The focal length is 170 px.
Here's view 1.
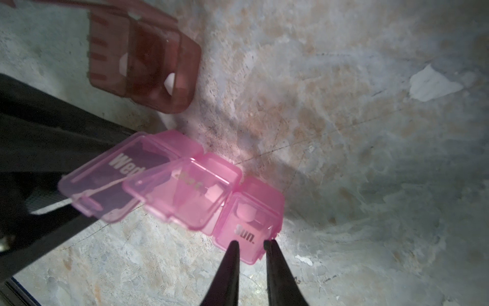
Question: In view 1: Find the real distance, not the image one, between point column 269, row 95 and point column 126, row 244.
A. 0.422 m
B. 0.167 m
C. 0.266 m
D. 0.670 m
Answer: B. 0.167 m

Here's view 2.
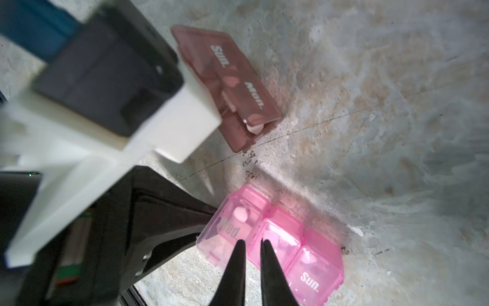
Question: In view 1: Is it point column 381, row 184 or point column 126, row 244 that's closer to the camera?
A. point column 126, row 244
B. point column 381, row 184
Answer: B. point column 381, row 184

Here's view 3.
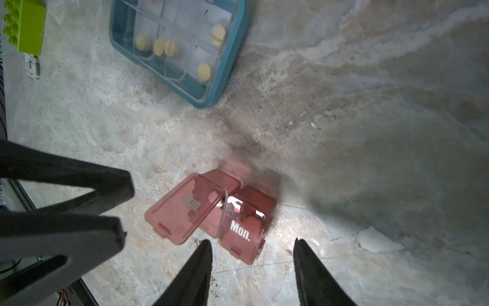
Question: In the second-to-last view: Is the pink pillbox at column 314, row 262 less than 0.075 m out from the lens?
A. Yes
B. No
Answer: B. No

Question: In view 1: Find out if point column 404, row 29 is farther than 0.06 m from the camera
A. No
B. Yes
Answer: B. Yes

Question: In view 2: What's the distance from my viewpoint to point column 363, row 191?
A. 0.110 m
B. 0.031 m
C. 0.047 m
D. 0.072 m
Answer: A. 0.110 m

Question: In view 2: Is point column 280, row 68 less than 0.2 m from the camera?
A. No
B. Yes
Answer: B. Yes

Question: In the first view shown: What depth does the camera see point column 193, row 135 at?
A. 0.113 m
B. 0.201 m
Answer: A. 0.113 m

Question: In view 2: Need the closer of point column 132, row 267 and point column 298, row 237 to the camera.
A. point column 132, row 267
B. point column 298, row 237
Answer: A. point column 132, row 267

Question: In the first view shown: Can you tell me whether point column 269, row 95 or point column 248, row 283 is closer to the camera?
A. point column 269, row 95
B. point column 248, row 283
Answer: A. point column 269, row 95

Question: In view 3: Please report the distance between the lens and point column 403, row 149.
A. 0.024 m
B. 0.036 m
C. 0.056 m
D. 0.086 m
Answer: D. 0.086 m

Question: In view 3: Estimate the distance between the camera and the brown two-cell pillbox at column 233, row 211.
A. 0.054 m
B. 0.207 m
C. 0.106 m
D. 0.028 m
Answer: C. 0.106 m

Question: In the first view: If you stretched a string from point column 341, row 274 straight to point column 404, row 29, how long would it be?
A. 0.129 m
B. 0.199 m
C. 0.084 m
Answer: A. 0.129 m

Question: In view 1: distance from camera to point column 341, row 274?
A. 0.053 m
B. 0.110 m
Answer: B. 0.110 m

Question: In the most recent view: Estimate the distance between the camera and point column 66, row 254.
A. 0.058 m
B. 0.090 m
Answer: A. 0.058 m

